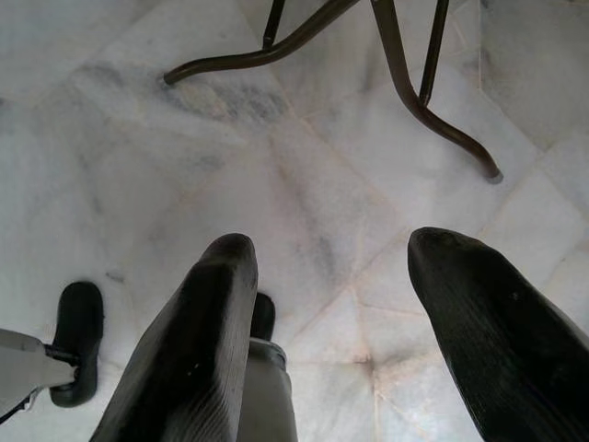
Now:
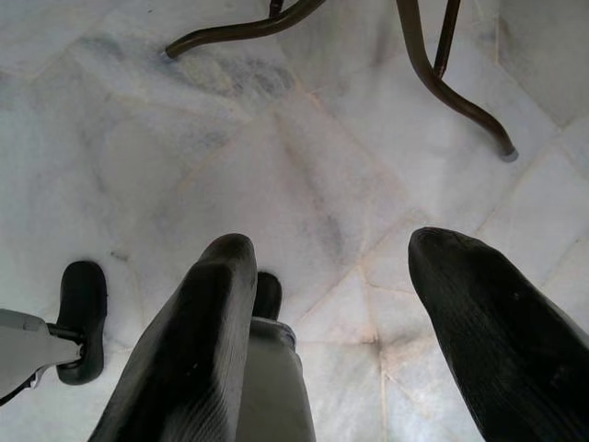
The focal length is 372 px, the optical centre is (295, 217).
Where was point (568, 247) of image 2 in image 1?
[554, 266]
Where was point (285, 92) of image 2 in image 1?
[279, 117]
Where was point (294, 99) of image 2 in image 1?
[287, 124]
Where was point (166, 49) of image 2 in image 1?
[164, 76]
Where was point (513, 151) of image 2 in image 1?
[498, 174]
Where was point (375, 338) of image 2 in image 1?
[367, 357]
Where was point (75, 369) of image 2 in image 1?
[69, 392]
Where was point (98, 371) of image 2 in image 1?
[91, 393]
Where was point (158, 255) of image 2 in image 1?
[154, 276]
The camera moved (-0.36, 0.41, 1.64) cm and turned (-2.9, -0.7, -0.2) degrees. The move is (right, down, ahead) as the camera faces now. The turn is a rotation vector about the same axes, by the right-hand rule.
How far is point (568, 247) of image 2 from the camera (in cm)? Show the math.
Same point in image 1: (554, 266)
Lens distortion: small
Corrected for the turn = (554, 266) rotated by (2.9, 0.7, 0.2) degrees = (559, 248)
Parallax in x = 559 - 568 = -9 px, too small to triangulate
Depth: about 66.2 cm
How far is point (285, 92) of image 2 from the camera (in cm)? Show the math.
Same point in image 1: (279, 117)
Lens distortion: small
Corrected for the turn = (279, 117) rotated by (2.9, 0.7, 0.2) degrees = (284, 97)
Parallax in y = 97 - 92 = 5 px, too small to triangulate
Depth: about 65.3 cm
